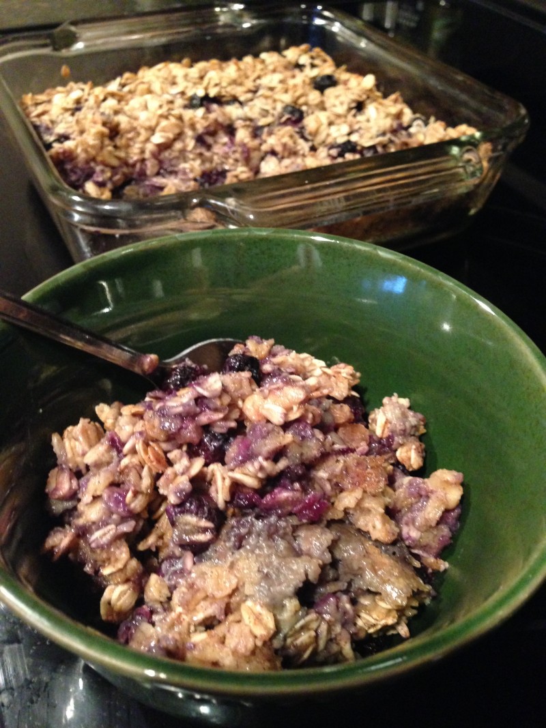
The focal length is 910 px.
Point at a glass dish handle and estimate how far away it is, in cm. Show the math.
Location: (349, 188)
Endpoints: (194, 208), (486, 164)
Size in the image = sqrt((486 - 194)**2 + (208 - 164)**2) = 295 px
True size ~ 14.0 cm
Depth = focal length * true size / size in the image = 910 * 14.0 / 295 = 43.2 cm
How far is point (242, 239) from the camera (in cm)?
36.2
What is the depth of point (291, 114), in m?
0.519
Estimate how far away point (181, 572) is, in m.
0.321
